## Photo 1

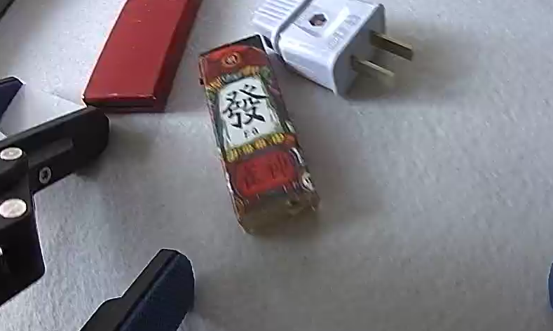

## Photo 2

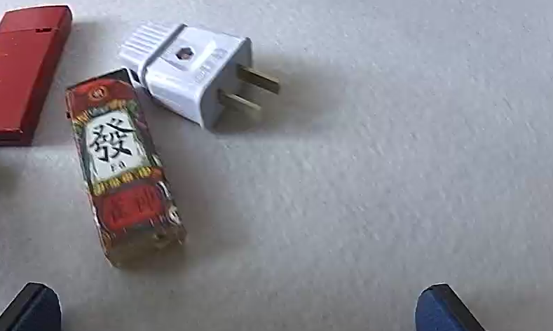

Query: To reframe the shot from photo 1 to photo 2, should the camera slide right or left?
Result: right
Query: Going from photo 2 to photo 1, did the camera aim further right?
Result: no
